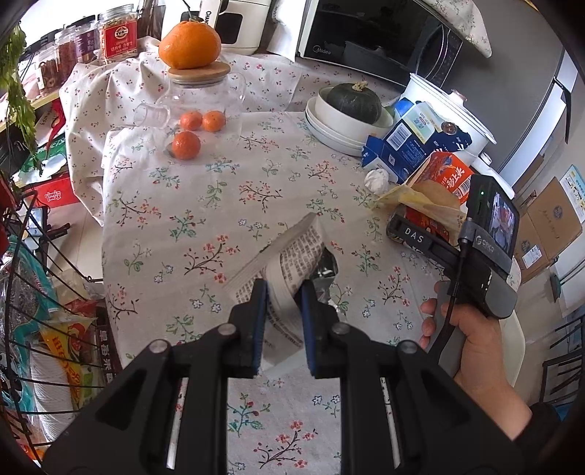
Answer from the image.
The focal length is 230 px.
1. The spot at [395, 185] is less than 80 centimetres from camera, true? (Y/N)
Y
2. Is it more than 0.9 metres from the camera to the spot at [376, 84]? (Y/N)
N
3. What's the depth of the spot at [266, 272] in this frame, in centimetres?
About 11.8 centimetres
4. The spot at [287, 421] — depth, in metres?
About 0.141 metres
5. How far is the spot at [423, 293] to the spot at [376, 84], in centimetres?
About 51.9 centimetres
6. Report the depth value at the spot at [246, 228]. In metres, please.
About 0.246 metres
